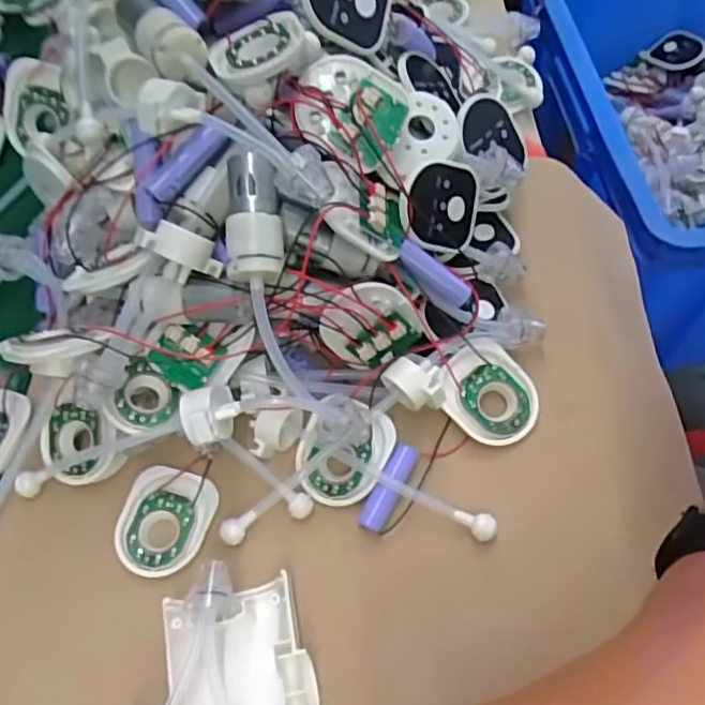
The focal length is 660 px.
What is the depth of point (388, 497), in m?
0.35
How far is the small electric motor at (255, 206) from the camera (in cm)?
31.1
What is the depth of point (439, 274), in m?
0.36
